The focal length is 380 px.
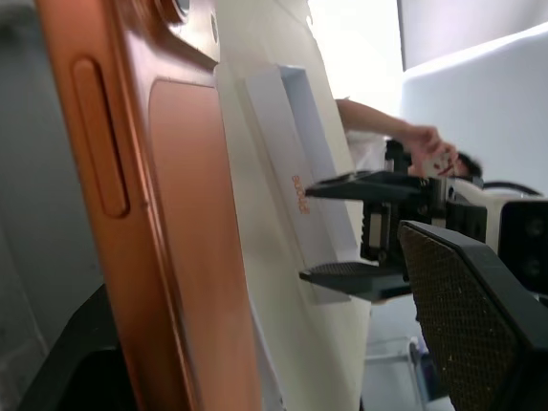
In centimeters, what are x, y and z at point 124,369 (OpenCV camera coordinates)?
(-2.5, 2.7, 6.1)

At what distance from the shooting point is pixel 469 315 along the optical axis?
0.226 feet

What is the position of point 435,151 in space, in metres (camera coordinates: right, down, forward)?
(0.399, -0.134, 0.936)

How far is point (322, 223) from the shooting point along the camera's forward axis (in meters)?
0.31

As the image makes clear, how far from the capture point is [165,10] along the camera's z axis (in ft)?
0.20

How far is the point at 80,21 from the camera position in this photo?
0.156 ft

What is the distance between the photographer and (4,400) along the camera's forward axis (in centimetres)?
6.9

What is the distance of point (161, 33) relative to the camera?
61 millimetres

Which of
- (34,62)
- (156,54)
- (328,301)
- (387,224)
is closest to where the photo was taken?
(156,54)

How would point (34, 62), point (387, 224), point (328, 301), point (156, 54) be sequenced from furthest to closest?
point (328, 301) > point (387, 224) > point (34, 62) > point (156, 54)

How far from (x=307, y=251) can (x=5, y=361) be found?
0.816ft

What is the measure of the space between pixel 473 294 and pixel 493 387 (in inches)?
0.59

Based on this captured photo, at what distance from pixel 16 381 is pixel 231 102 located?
0.20 metres

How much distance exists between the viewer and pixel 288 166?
29.9 centimetres

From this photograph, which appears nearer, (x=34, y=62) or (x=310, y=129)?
(x=34, y=62)

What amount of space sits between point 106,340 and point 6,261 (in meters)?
0.03

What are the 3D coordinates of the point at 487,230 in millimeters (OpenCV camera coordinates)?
(111, 13, 198)

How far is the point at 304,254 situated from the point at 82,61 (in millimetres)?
266

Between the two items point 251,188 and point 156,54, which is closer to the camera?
point 156,54

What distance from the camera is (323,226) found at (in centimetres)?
31.1

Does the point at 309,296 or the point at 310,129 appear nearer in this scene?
the point at 309,296

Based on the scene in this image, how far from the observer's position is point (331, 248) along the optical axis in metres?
0.32
